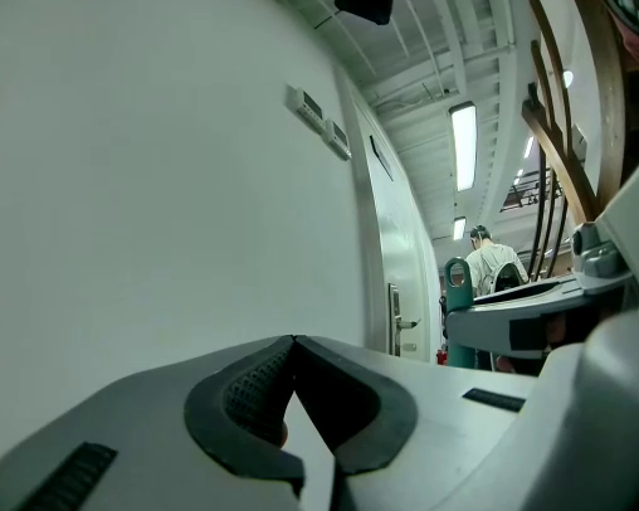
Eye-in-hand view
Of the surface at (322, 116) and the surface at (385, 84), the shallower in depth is the surface at (322, 116).
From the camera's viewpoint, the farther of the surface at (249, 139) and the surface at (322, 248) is the surface at (322, 248).
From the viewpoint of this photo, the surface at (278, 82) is 290 millimetres away.
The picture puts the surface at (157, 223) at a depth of 118 millimetres.
